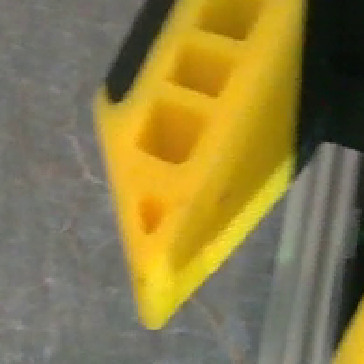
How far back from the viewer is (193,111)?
129 millimetres

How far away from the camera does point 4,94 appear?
0.488 m

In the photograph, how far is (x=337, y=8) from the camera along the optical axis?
159 millimetres

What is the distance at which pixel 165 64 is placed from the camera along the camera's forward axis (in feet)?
0.437

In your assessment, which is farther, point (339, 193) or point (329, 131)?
point (339, 193)

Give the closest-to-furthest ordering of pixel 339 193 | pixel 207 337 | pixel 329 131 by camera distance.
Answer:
pixel 329 131 < pixel 207 337 < pixel 339 193

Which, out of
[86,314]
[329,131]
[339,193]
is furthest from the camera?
[339,193]

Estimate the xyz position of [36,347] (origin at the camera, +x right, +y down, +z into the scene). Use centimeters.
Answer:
(-8.2, 9.5, 41.3)

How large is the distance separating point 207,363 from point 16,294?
0.124 m

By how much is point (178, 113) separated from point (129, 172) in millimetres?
14

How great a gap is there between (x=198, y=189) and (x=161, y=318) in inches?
0.93

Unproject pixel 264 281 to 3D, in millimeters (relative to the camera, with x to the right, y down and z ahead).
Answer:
(51, 65, 510)

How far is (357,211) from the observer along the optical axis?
1.902 feet

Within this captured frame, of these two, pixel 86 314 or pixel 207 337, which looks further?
pixel 207 337

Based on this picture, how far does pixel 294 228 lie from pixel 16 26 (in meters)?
0.244

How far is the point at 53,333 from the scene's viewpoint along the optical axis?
422 mm

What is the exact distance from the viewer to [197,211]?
4.97 inches

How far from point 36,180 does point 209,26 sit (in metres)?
0.343

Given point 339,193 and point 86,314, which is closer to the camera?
point 86,314

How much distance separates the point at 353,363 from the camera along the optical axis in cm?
11.0

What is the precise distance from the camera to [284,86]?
145mm

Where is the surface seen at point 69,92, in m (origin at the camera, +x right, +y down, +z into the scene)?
(-0.079, -0.063, 0.515)

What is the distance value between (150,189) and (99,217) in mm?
354
